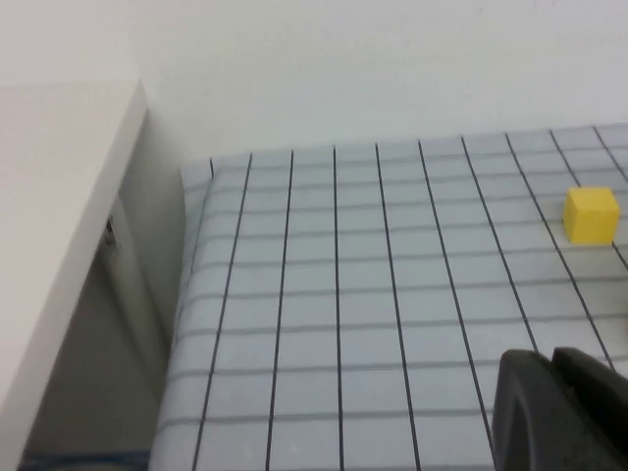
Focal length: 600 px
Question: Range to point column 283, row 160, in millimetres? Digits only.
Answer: 715

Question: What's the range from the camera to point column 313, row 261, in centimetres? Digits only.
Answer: 56.6

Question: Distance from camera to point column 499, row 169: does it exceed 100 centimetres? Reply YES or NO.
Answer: NO

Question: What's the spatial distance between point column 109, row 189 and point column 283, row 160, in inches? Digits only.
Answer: 9.2

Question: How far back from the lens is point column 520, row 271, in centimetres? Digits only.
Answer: 53.3

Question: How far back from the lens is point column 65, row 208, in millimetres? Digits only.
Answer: 482

